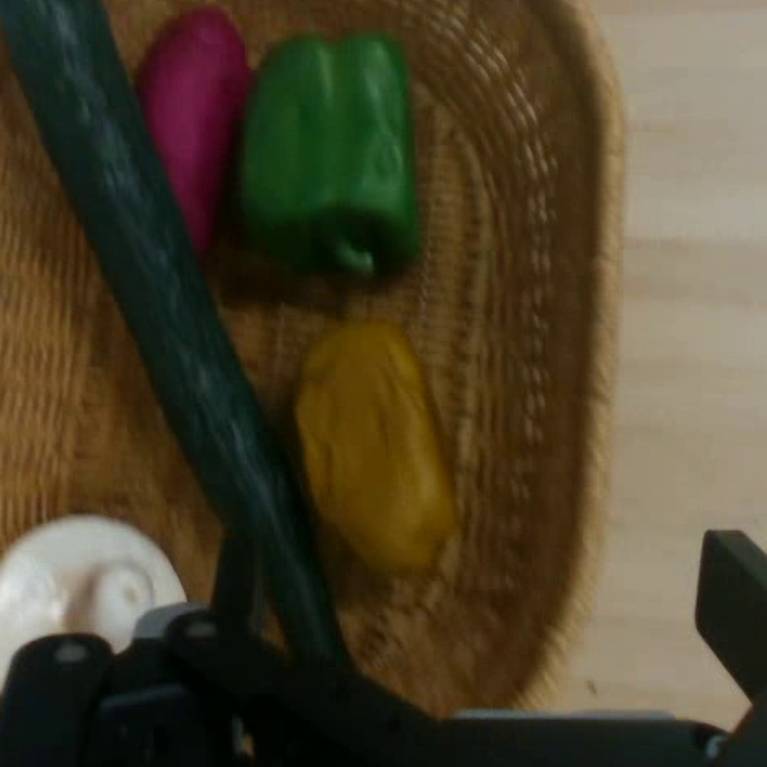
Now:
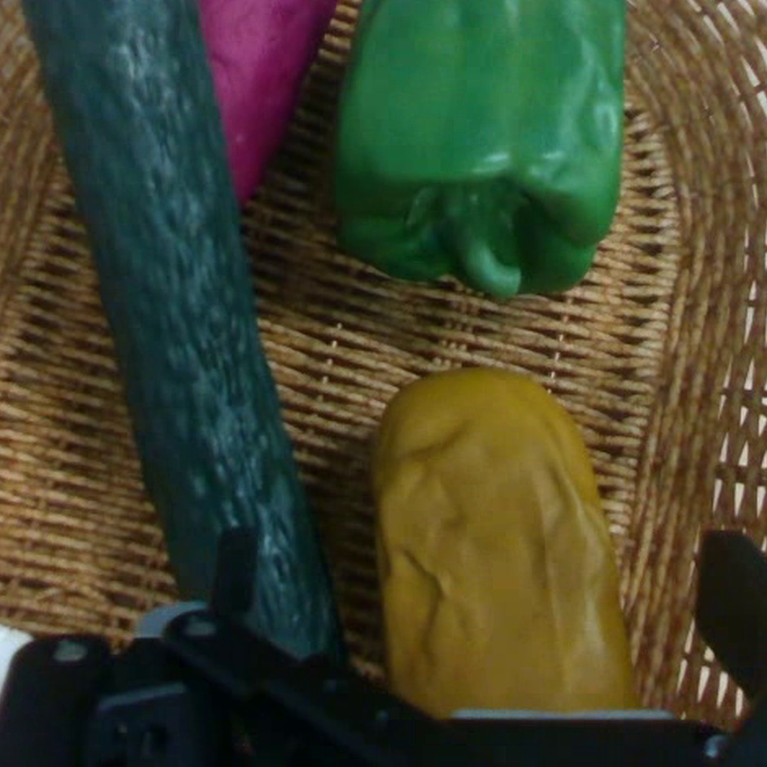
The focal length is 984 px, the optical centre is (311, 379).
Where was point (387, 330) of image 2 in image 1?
[313, 304]
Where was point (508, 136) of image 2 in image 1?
[334, 182]
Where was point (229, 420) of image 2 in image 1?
[206, 378]
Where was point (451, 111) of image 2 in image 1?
[300, 173]
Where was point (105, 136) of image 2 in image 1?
[104, 228]
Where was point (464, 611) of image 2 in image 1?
[344, 460]
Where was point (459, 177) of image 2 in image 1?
[310, 211]
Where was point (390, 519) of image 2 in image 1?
[301, 417]
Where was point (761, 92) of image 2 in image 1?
[520, 108]
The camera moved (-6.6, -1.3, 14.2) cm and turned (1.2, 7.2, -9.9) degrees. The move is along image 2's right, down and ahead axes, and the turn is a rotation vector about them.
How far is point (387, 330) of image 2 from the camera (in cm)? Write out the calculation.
Same point in image 1: (313, 304)
Lens distortion: small
Corrected for the turn = (313, 304) rotated by (-1.2, -7.2, 9.9) degrees = (201, 315)
Parallax in x = 201 - 387 = -186 px
Pixels from centre = 201 - 311 = -110 px
Depth = (focal length * move right - pixels from centre * move ahead) / parallax = (984 * (-6.6) - (-110) * 14.2) / (-186) = (-6494.4 - (-1562)) / (-186) = -4932.4 / (-186) = 26.5 cm
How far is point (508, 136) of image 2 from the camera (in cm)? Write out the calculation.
Same point in image 1: (334, 182)
Lens distortion: small
Corrected for the turn = (334, 182) rotated by (-1.2, -7.2, 9.9) degrees = (243, 199)
Parallax in x = 243 - 508 = -265 px
Pixels from centre = 243 - 311 = -68 px
Depth = (focal length * move right - pixels from centre * move ahead) / parallax = (984 * (-6.6) - (-68) * 14.2) / (-265) = (-6494.4 - (-965.6)) / (-265) = -5528.8 / (-265) = 20.9 cm
